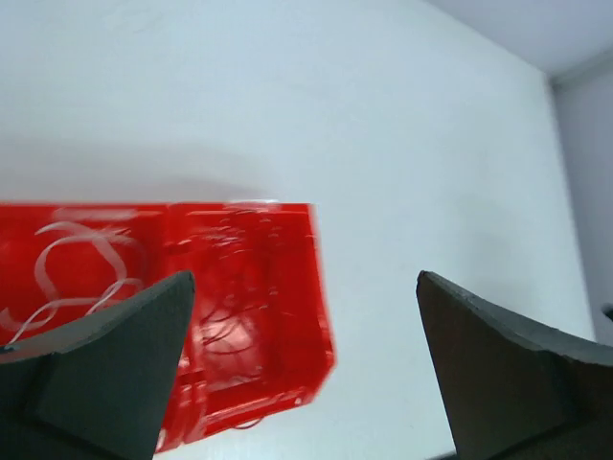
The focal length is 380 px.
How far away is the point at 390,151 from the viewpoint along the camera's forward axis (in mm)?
531

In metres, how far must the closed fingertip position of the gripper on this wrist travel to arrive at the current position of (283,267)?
0.199

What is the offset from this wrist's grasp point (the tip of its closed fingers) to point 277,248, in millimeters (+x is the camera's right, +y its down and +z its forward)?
(-28, -5, 200)

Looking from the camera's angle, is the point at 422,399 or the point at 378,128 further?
the point at 378,128

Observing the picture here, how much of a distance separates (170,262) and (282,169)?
196 millimetres

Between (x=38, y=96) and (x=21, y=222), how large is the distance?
0.114m

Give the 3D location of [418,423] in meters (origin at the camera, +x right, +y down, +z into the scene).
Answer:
(0.133, 0.229, 0.456)

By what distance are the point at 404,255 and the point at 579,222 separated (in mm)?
538

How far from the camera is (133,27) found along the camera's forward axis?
368 mm

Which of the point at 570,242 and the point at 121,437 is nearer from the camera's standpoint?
the point at 121,437

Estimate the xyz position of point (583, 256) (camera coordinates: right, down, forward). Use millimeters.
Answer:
(577, 43, 781)

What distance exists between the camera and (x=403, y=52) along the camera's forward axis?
1.974ft

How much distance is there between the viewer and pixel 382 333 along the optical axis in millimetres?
455

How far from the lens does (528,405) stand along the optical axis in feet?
0.245

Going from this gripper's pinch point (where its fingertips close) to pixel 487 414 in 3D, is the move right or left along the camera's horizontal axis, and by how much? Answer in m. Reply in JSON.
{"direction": "right", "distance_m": 0.045}

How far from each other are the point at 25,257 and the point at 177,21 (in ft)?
0.918

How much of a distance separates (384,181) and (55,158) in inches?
14.71

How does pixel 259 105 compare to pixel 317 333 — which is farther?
pixel 259 105

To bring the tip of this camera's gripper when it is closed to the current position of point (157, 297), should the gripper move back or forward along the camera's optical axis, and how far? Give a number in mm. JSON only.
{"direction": "back", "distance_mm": 36}

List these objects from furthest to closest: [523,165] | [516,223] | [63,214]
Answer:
[523,165] > [516,223] > [63,214]

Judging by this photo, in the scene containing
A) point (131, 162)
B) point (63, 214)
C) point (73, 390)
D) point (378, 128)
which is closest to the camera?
point (73, 390)

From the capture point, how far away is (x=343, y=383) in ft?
1.348

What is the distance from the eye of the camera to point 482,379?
0.094 meters

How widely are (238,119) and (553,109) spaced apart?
0.795m

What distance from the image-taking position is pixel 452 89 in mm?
655

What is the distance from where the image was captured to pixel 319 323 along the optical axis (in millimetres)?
317

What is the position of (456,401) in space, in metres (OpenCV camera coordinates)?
(0.044, 0.049, 0.111)
